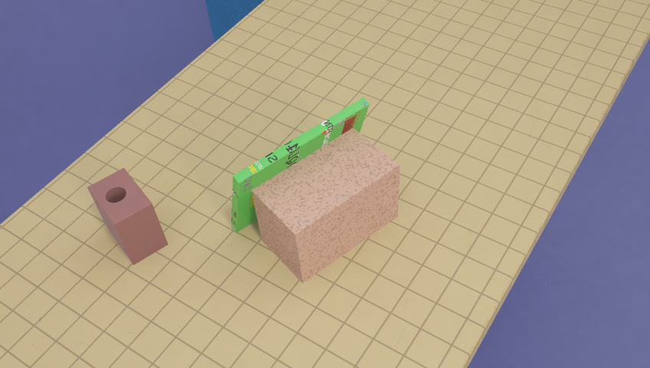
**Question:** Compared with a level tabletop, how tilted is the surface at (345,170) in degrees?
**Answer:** 0

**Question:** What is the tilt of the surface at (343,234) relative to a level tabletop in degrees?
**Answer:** 90

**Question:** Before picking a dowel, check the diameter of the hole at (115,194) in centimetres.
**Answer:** 2.1

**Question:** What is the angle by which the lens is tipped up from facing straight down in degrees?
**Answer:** 41

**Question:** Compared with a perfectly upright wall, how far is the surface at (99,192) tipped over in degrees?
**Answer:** 90

